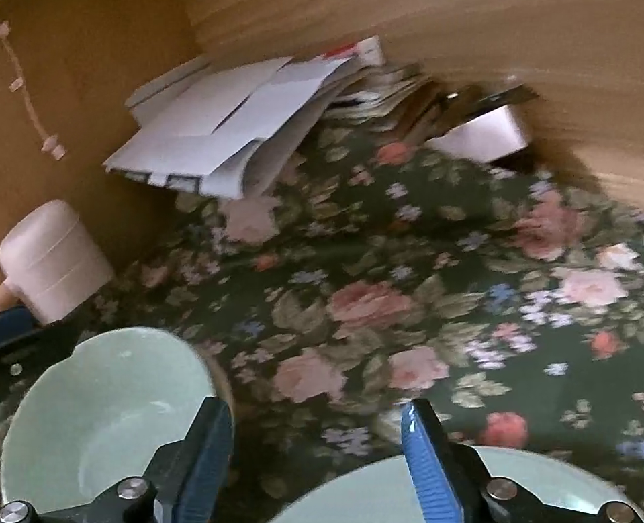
Question: I need to know: is pixel (x=341, y=292) over 600 millimetres from the camera? Write 1 for yes and 0 for no.
Answer: 0

Question: In this picture, how far from the camera is pixel (x=84, y=94), in millimeters?
Answer: 339 millimetres.

Question: Pixel (x=341, y=292) to pixel (x=250, y=390), how far, in millimeters?
Answer: 99 millimetres.

Question: For this image, determine the depth of pixel (x=55, y=13). Use millimeters.
Answer: 290 millimetres.

Question: How far away does pixel (x=79, y=478) sit from the point where this was shot, in millimeters?
Answer: 194 millimetres.

Question: Estimate how far from the lens pixel (x=68, y=244) is. Use millimeters.
Answer: 287 millimetres.

